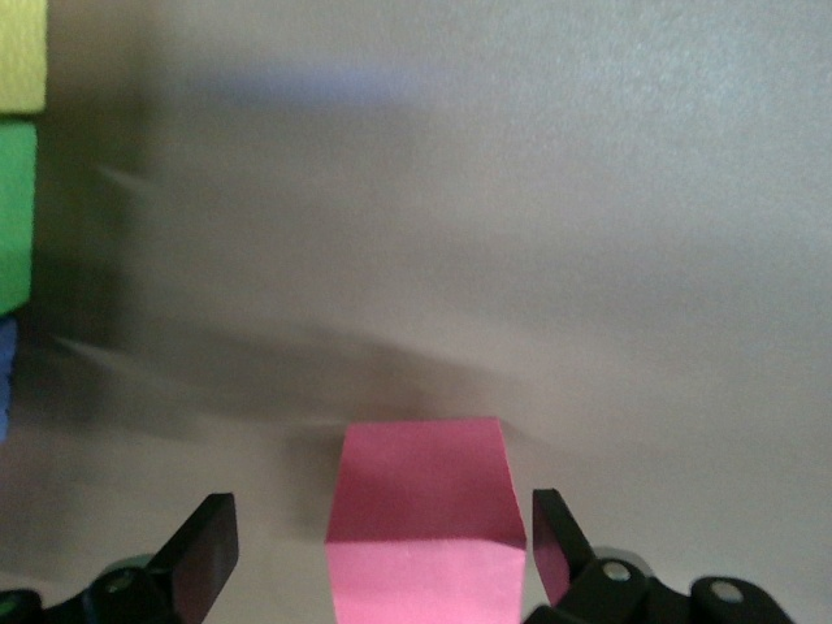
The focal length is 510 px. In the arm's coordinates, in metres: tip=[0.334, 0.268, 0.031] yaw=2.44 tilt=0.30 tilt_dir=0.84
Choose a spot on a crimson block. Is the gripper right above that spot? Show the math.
Crimson block: pixel (423, 521)
Going straight down, the gripper lands at: (386, 497)
Offset right in the image ~ 0.012 m
Offset up in the image ~ -0.002 m
Image right, in the arm's axes = (cos(yaw), sin(yaw)) = (cos(2.44), sin(2.44)) = (-0.764, 0.645)
Image up, in the arm's axes = (-sin(yaw), cos(yaw)) = (-0.645, -0.764)
Move = offset right * image right + offset up * image up = 0.012 * (-0.764, 0.645) + (-0.002) * (-0.645, -0.764) = (-0.008, 0.009) m
Goal = tip + move = (0.334, 0.268) + (-0.008, 0.009) = (0.326, 0.277) m
Distance to move = sqrt((-0.008)**2 + 0.009**2) = 0.012 m
Lined up (within 0.02 m)? 0.012 < 0.02, so yes
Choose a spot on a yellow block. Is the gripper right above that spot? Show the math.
Yellow block: pixel (22, 52)
Going straight down, the gripper lands at: (386, 497)
Offset right in the image ~ -0.097 m
Offset up in the image ~ 0.132 m
Image right, in the arm's axes = (cos(yaw), sin(yaw)) = (cos(2.44), sin(2.44)) = (-0.764, 0.645)
Image up, in the arm's axes = (-sin(yaw), cos(yaw)) = (-0.645, -0.764)
Move = offset right * image right + offset up * image up = -0.097 * (-0.764, 0.645) + 0.132 * (-0.645, -0.764) = (-0.011, -0.163) m
Goal = tip + move = (0.334, 0.268) + (-0.011, -0.163) = (0.323, 0.105) m
Distance to move = sqrt((-0.011)**2 + (-0.163)**2) = 0.163 m
Lined up (within 0.02 m)? 0.163 >= 0.02, so no
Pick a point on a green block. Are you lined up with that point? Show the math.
Green block: pixel (17, 209)
Going straight down, the gripper lands at: (386, 497)
Offset right in the image ~ -0.113 m
Offset up in the image ~ 0.088 m
Image right, in the arm's axes = (cos(yaw), sin(yaw)) = (cos(2.44), sin(2.44)) = (-0.764, 0.645)
Image up, in the arm's axes = (-sin(yaw), cos(yaw)) = (-0.645, -0.764)
Move = offset right * image right + offset up * image up = -0.113 * (-0.764, 0.645) + 0.088 * (-0.645, -0.764) = (0.030, -0.140) m
Goal = tip + move = (0.334, 0.268) + (0.030, -0.140) = (0.364, 0.128) m
Distance to move = sqrt(0.030**2 + (-0.140)**2) = 0.143 m
Lined up (within 0.02 m)? 0.143 >= 0.02, so no
